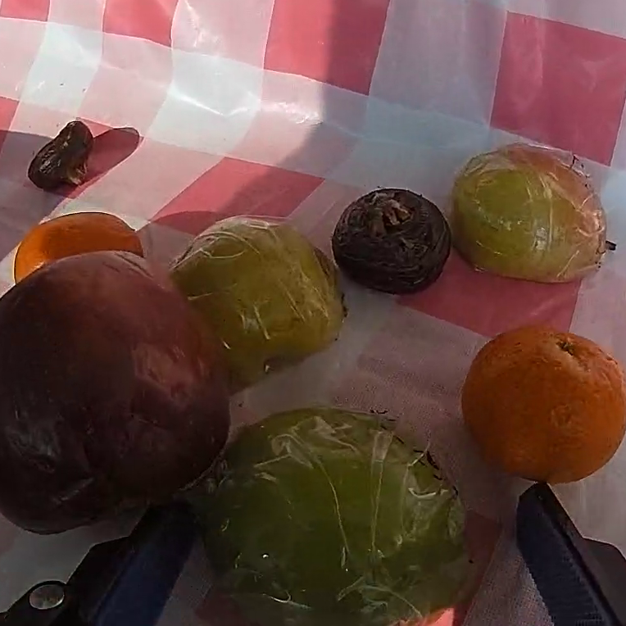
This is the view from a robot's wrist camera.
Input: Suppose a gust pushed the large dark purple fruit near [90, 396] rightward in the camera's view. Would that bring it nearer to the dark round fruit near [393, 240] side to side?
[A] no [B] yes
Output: [B] yes
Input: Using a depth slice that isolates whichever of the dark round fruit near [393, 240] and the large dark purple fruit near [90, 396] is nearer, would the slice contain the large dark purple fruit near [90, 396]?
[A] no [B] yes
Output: [B] yes
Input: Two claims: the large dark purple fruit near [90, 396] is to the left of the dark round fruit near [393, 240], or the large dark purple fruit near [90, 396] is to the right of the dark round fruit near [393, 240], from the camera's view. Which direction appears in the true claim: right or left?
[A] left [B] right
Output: [A] left
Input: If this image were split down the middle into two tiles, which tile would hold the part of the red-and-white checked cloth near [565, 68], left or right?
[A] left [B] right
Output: [B] right
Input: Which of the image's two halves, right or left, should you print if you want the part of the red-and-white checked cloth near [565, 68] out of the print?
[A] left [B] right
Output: [A] left
